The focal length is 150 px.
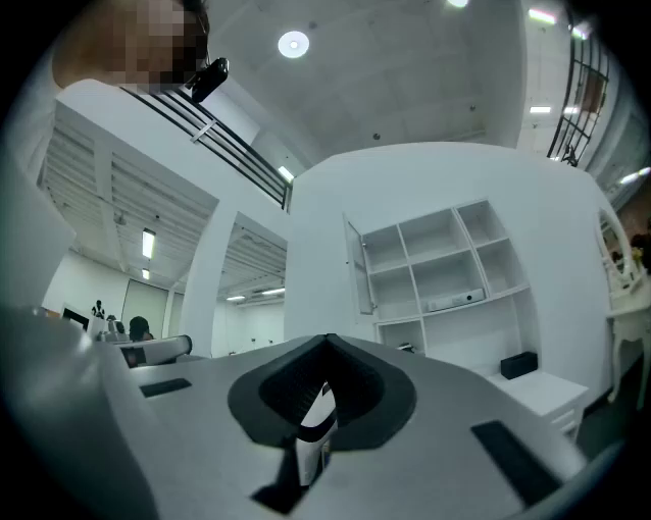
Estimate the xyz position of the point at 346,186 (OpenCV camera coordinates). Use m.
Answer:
(0.259, -0.918, 1.795)

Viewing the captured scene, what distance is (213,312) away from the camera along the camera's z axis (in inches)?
40.30

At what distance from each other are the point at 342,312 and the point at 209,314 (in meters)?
1.082

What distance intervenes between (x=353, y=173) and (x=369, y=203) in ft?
1.969

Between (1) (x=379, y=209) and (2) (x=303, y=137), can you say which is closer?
(1) (x=379, y=209)

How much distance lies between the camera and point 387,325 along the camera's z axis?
1.048m

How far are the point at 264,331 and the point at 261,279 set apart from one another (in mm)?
2597

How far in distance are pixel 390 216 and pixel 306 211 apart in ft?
3.688

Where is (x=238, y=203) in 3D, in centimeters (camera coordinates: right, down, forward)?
(-91.4, -59.4, 144.0)

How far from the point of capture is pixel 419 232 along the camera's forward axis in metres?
1.128

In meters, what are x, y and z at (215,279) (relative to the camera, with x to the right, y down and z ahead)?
(-0.898, 0.163, 1.106)

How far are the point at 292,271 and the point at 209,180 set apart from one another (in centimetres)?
130.1

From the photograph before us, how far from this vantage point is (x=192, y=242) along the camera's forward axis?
2091 mm

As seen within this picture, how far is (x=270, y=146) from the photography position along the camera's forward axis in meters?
3.620

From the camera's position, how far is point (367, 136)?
12.303 ft

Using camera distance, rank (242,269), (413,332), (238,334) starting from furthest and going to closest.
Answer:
(238,334)
(242,269)
(413,332)

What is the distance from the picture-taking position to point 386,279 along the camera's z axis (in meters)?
1.099

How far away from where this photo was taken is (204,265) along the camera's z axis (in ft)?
3.435

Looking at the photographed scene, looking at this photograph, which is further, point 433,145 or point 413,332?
point 433,145

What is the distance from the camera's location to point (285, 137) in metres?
2.820

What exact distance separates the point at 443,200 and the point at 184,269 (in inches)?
189.47

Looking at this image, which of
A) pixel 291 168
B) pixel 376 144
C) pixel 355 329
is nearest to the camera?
pixel 355 329

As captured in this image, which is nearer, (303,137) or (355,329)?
(355,329)
